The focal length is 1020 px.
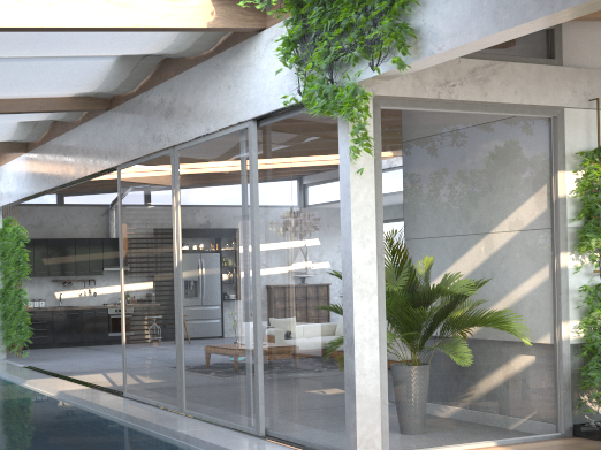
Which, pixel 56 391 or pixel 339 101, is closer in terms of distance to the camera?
pixel 339 101

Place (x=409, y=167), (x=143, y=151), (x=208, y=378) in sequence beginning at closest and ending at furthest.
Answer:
(x=409, y=167), (x=208, y=378), (x=143, y=151)

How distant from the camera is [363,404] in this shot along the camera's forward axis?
7.33 meters

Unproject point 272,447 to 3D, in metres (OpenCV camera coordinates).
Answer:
(-0.23, 1.80, 8.18)

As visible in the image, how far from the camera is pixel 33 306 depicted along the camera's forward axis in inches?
834

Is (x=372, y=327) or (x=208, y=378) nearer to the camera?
(x=372, y=327)

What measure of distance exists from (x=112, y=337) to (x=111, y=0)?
14.4 metres

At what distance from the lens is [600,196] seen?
826 cm

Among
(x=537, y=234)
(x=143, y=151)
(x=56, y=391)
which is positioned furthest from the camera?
(x=56, y=391)

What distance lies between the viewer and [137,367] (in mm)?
11465

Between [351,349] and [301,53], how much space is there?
2.35m

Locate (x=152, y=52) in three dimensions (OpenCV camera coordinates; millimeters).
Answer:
(-1383, -1608, 9573)

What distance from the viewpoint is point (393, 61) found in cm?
664

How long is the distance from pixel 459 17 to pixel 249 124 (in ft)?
9.73

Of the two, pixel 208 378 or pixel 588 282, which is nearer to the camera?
pixel 588 282

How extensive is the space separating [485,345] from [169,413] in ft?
12.4

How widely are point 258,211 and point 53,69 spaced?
10.1ft

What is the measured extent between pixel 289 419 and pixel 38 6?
151 inches

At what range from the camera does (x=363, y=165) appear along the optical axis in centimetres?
744

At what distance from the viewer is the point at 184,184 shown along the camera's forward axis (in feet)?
33.4

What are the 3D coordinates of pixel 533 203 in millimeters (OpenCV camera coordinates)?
(1847, -169, 8247)

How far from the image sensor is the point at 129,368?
38.4 ft

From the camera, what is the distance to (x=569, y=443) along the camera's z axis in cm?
793
